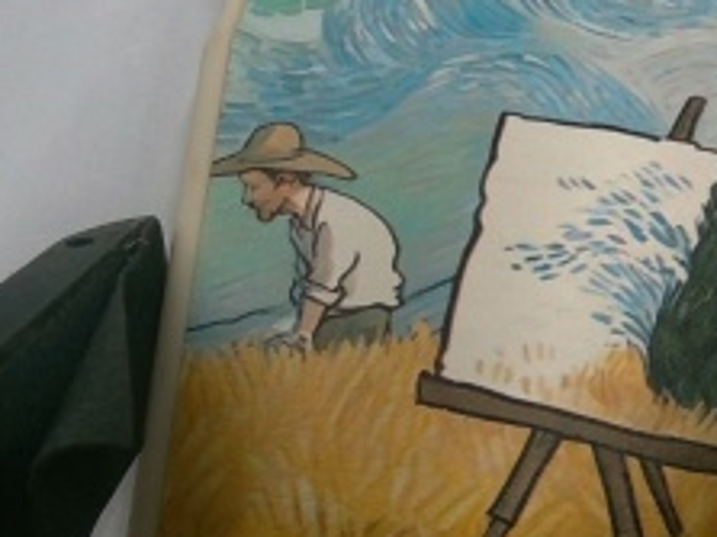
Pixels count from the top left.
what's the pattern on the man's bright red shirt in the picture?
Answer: His shirt is off-white and plain, not red.
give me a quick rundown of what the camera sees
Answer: A painted or printed illustration fills most of the view, showing a person in a field, a canvas on an easel and a swirling blue-green sky. A dark, angular part, probably the gripper's finger, comes in at the left edge. Behind it is a plain, pale grey-white surface.
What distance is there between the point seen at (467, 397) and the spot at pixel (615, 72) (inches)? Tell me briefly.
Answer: Just about 2.0 inches.
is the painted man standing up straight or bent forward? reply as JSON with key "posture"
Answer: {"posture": "bent forward"}
